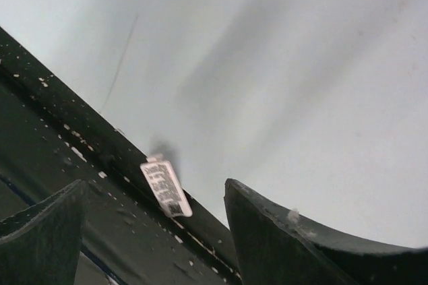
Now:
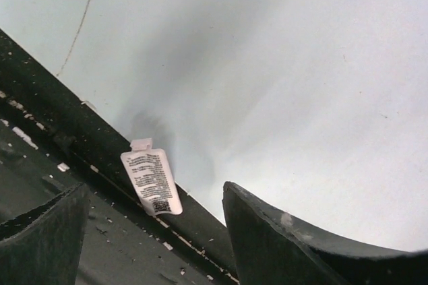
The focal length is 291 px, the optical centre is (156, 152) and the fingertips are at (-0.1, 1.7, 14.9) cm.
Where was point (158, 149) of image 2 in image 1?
[166, 161]
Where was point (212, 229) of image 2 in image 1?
[219, 232]
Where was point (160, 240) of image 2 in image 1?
[172, 234]
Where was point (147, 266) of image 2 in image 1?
[163, 255]
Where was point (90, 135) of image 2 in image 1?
[123, 154]
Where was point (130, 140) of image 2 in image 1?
[148, 155]
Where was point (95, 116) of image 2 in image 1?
[125, 140]
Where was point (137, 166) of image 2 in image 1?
[152, 174]
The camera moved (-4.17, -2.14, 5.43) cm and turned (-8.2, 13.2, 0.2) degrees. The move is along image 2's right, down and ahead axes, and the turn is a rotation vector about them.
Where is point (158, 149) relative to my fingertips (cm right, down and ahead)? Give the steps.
In image 1: (166, 161)
Lens distortion: small
Corrected for the turn = (166, 161) rotated by (8.2, -13.2, -0.2) degrees = (98, 119)
Disparity in x = 98 − 158 = -60 px
Pixels from centre = 98 − 156 = -58 px
Depth = (focal length × move right − pixels from centre × move ahead) / disparity = (291 × (-4.17) − (-58) × 5.43) / (-60) = (-1213.47 − (-314.94)) / (-60) = -898.53 / (-60) = 15.0 cm
Right of the camera = (x − centre x) × depth / focal length = (158 − 156) × 15.0 / 291 = 0.1 cm
Down from the camera = (y − centre y) × depth / focal length = (149 − 152) × 15.0 / 291 = -0.2 cm
Offset = (right, down, depth) − fingertips = (0.1, -0.2, 15.0) − (-0.1, 1.7, 14.9) = (0.2, -1.9, 0.1) cm
Is that point where the fingertips would close? maybe
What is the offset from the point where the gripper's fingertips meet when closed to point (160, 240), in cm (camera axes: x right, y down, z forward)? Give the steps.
In image 1: (172, 234)
Lens distortion: small
Corrected for the turn = (172, 234) rotated by (8.2, -13.2, -0.2) degrees = (105, 191)
Disparity in x = 105 − 160 = -55 px
Pixels from centre = 105 − 156 = -51 px
Depth = (focal length × move right − pixels from centre × move ahead) / disparity = (291 × (-4.17) − (-51) × 5.43) / (-55) = (-1213.47 − (-276.93)) / (-55) = -936.54 / (-55) = 17.0 cm
Right of the camera = (x − centre x) × depth / focal length = (160 − 156) × 17.0 / 291 = 0.2 cm
Down from the camera = (y − centre y) × depth / focal length = (240 − 152) × 17.0 / 291 = 5.1 cm
Offset = (right, down, depth) − fingertips = (0.2, 5.1, 17.0) − (-0.1, 1.7, 14.9) = (0.3, 3.4, 2.1) cm
Is that point where the fingertips would close? no
